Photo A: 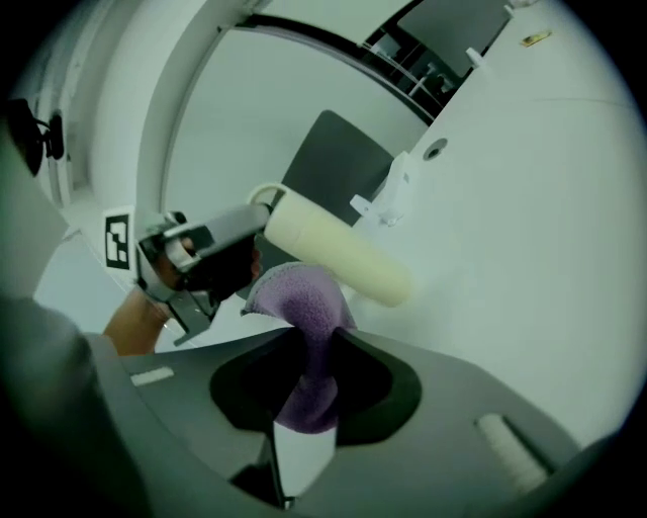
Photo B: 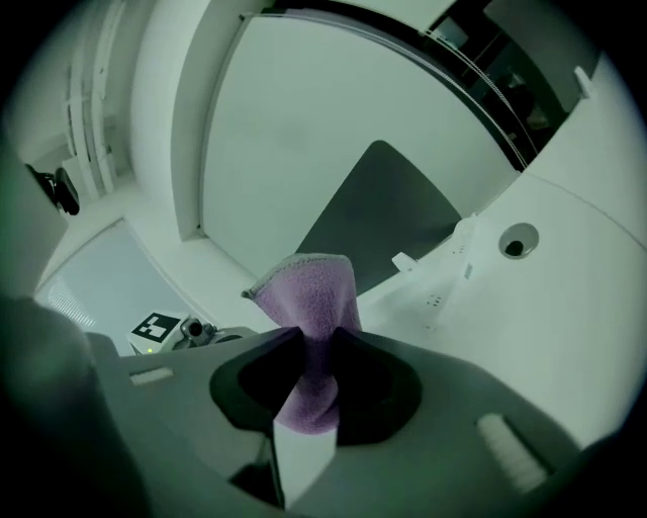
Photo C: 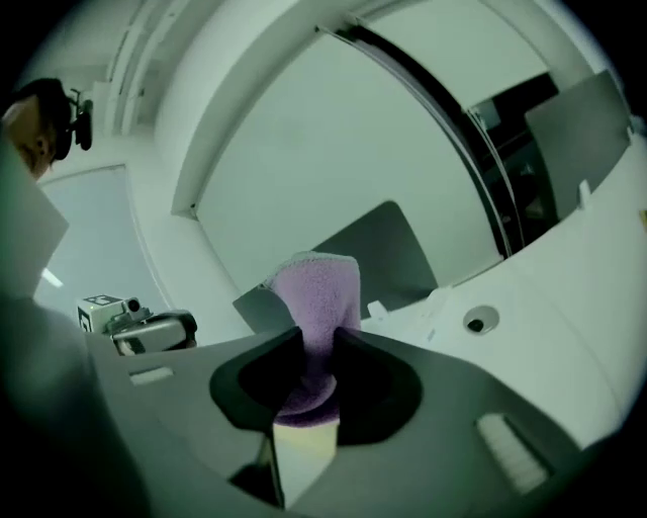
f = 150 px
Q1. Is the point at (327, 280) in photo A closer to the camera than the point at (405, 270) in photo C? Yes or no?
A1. yes

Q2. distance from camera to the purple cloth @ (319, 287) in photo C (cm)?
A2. 10.0

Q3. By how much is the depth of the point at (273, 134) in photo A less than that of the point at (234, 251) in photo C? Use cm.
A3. 36.3

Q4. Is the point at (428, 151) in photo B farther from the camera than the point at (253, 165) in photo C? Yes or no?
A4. no

